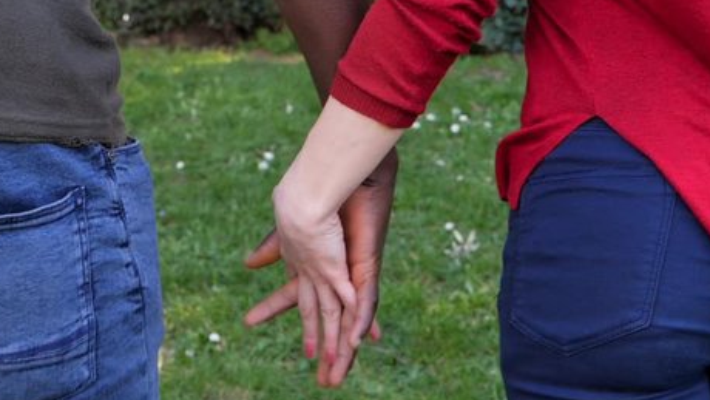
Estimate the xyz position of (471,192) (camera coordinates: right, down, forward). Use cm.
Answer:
(47, -3, 493)

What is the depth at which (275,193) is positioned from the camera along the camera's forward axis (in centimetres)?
146

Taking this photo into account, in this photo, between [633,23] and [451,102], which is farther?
[451,102]

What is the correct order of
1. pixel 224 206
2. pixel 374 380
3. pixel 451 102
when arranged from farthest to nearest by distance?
1. pixel 451 102
2. pixel 224 206
3. pixel 374 380

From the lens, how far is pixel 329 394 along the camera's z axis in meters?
3.46

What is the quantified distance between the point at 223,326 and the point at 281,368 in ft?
1.10

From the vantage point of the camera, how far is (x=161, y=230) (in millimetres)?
4666

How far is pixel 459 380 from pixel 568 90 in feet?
7.57

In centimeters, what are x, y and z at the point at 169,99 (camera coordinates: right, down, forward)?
(-101, -54, 660)

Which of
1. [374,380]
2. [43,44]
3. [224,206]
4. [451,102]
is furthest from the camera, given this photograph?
[451,102]

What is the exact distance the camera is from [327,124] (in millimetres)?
1339

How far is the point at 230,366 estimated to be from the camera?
360 centimetres

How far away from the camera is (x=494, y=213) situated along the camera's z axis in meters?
4.75

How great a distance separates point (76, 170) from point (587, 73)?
21.2 inches

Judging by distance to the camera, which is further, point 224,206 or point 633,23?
point 224,206

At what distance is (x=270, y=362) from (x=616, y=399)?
2.49 meters

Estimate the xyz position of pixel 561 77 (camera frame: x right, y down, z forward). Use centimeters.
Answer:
(22, -13, 128)

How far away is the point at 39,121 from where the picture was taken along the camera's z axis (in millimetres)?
1230

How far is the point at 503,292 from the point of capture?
4.33 ft

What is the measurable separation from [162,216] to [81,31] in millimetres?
3594

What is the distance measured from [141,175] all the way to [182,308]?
2.65 m

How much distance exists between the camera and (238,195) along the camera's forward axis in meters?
4.97

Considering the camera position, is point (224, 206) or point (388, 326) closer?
point (388, 326)
